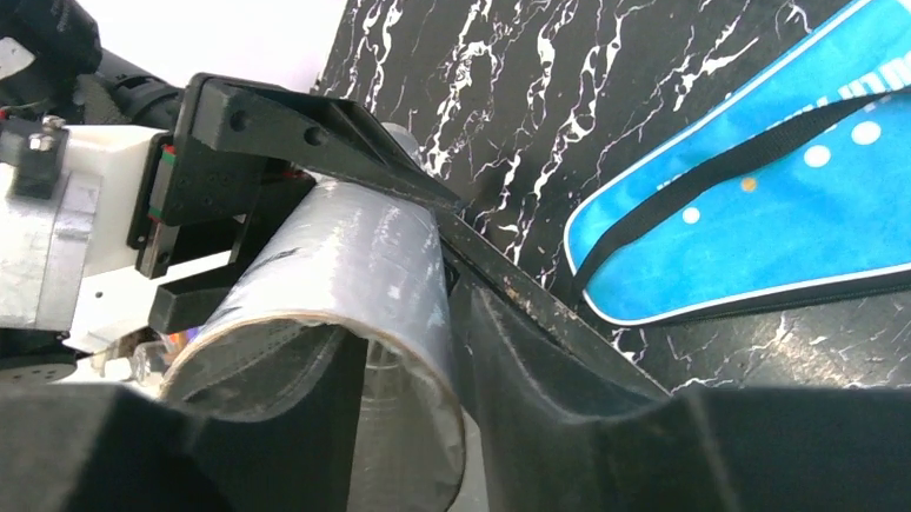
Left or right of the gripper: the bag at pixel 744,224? Right!
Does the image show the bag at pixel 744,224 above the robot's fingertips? Yes.
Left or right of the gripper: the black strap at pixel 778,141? Right!
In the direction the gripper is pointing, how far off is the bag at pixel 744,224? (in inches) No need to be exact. Close to 5 inches.
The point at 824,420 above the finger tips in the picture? No.
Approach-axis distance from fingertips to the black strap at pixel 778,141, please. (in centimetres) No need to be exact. Around 16 centimetres forward.
